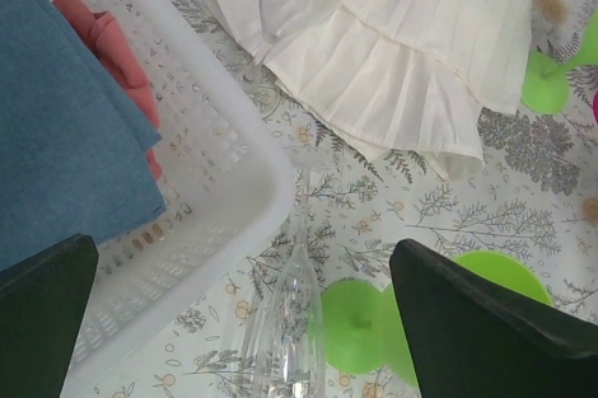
Prompt: If the image is split into two equal columns numbered 0 and 1 from the left, which holds the pleated white fabric near <414, 28>, column 0 or column 1?
Response: column 1

Prompt: If you guide a person sharing the camera's view toward the pleated white fabric near <414, 28> by clock directions, with 12 straight ahead, is it closer to 9 o'clock or 3 o'clock?
Response: 3 o'clock

